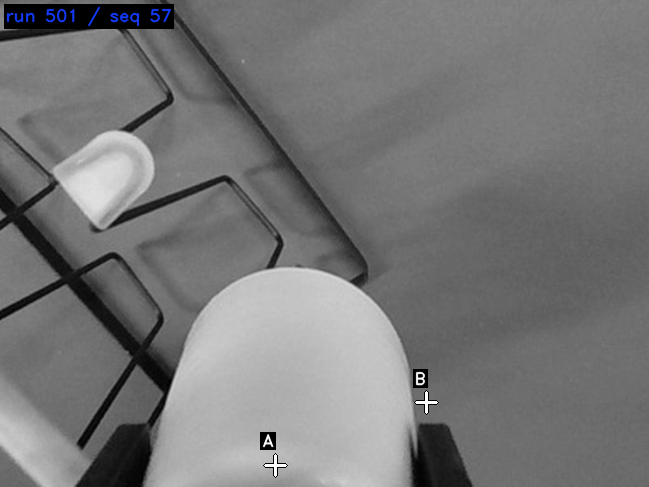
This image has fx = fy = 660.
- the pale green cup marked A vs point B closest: The pale green cup marked A.
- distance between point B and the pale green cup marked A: 27 cm.
